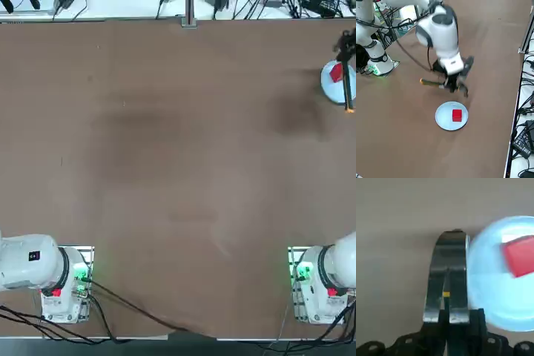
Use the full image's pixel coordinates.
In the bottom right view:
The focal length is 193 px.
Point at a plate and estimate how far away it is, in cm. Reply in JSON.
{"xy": [531, 300], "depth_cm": 31.5}
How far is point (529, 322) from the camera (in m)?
0.312
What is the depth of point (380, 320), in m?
0.342
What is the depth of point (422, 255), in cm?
32.2
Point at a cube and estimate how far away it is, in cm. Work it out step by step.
Position in the image: (523, 256)
Opposite edges: (517, 238), (529, 273)
Size in the image = √((529 - 517)² + (273 - 238)²) = 37 px
Physical size ≈ 5.2 cm
Depth = focal length × physical size / size in the image = 193 × 5.2 / 37 = 27.1 cm
